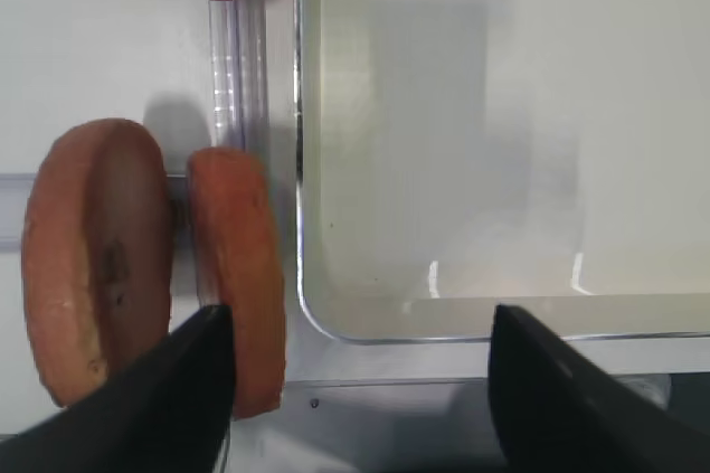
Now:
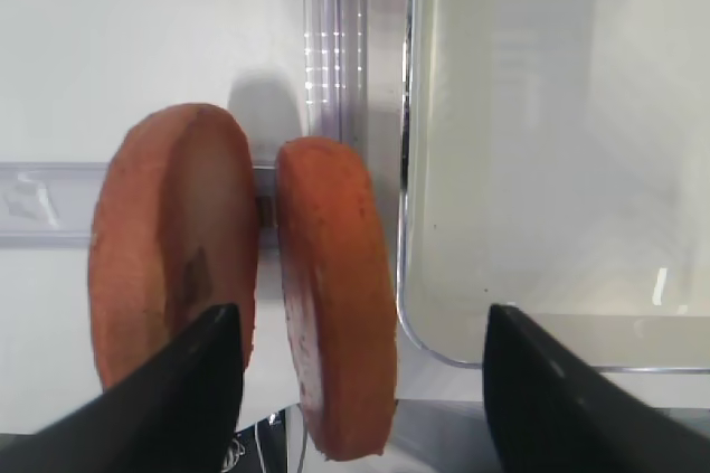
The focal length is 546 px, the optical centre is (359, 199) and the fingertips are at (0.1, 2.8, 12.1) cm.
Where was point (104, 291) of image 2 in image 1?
[37, 268]
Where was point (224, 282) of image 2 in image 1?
[139, 268]
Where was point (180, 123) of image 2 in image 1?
[101, 134]
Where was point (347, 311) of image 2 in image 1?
[245, 279]
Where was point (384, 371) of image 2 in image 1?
[274, 327]
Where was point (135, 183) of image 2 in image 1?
[63, 181]
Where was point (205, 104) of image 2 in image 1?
[123, 119]
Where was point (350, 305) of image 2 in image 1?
[248, 275]
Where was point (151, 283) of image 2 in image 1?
[77, 262]
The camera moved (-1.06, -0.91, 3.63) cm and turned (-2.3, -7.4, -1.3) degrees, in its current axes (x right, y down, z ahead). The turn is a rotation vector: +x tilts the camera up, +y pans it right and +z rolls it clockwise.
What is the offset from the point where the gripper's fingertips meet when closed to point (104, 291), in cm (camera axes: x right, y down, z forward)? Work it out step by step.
Match in image 1: (37, 268)
Lens distortion: small
Without the rotation = (37, 268) rotated by (2.3, 7.4, 1.3) degrees = (126, 236)
Shift in y = 236 - 291 = -55 px
Pixels from centre = 236 - 199 = 37 px
Depth = (focal length * move down - pixels from centre * move ahead) / shift = (546 * (-0.91) - 37 * 3.63) / (-55) = (-496.86 - 134.31) / (-55) = -631.17 / (-55) = 11.5 cm
Right of the camera = (x - centre x) * depth / focal length = (104 - 359) * 11.5 / 546 = -5.4 cm
Down from the camera = (y - centre y) * depth / focal length = (291 - 199) * 11.5 / 546 = 1.9 cm
Offset = (right, down, depth) - fingertips = (-5.4, 1.9, 11.5) - (0.1, 2.8, 12.1) = (-5.5, -0.9, -0.6) cm
Would closing now pinch that exact spot? no
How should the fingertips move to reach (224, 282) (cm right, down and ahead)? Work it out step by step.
Match in image 1: (139, 268)
Lens distortion: small
Without the rotation = (139, 268) rotated by (2.3, 7.4, 1.3) degrees = (217, 239)
Shift in y = 239 - 282 = -43 px
Pixels from centre = 239 - 199 = 40 px
Depth = (focal length * move down - pixels from centre * move ahead) / shift = (546 * (-0.91) - 40 * 3.63) / (-43) = (-496.86 - 145.2) / (-43) = -642.06 / (-43) = 14.9 cm
Right of the camera = (x - centre x) * depth / focal length = (224 - 359) * 14.9 / 546 = -3.7 cm
Down from the camera = (y - centre y) * depth / focal length = (282 - 199) * 14.9 / 546 = 2.3 cm
Offset = (right, down, depth) - fingertips = (-3.7, 2.3, 14.9) - (0.1, 2.8, 12.1) = (-3.8, -0.5, 2.8) cm
Would closing now pinch that exact spot? no
